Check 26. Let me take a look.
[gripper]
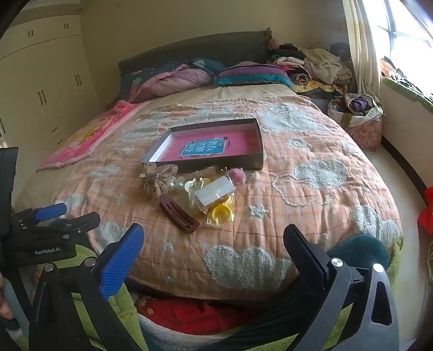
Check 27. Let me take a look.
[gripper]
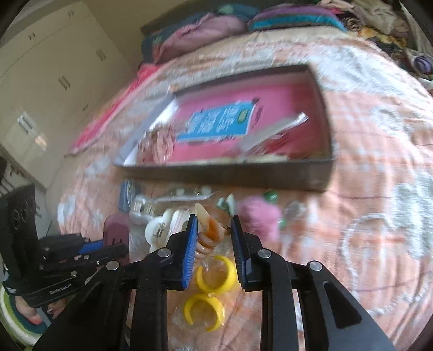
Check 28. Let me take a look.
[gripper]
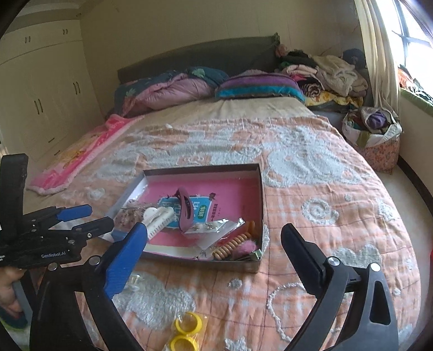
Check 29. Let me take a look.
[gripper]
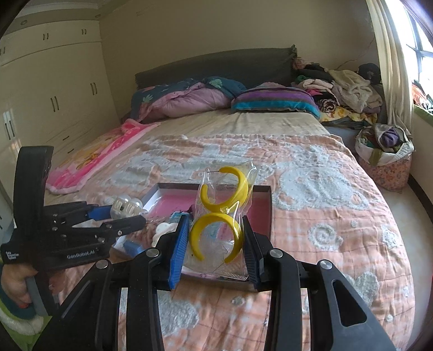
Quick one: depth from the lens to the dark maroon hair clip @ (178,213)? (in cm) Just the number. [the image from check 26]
31.9
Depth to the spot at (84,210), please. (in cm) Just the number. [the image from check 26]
36.0
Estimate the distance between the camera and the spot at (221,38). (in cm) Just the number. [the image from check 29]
166.1
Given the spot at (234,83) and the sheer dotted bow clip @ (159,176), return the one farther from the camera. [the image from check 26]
spot at (234,83)
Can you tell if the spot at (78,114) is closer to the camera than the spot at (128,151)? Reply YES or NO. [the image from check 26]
NO
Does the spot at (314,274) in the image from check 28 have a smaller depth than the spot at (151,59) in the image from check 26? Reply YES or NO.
YES
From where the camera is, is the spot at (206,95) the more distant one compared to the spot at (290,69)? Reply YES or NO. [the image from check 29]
NO
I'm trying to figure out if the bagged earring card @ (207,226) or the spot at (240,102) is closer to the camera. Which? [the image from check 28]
bagged earring card @ (207,226)
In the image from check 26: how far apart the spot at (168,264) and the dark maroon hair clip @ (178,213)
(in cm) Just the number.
10.0
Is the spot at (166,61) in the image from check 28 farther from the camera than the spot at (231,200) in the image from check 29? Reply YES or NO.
YES
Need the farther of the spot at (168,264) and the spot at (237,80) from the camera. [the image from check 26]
spot at (237,80)
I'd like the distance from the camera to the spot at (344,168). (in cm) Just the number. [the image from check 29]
43.4
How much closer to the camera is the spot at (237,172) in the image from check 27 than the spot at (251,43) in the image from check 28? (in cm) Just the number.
136.9
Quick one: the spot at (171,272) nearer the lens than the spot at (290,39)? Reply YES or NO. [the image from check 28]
YES
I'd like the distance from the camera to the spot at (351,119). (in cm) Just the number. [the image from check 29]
113.7
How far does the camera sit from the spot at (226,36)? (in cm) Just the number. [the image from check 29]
164.0
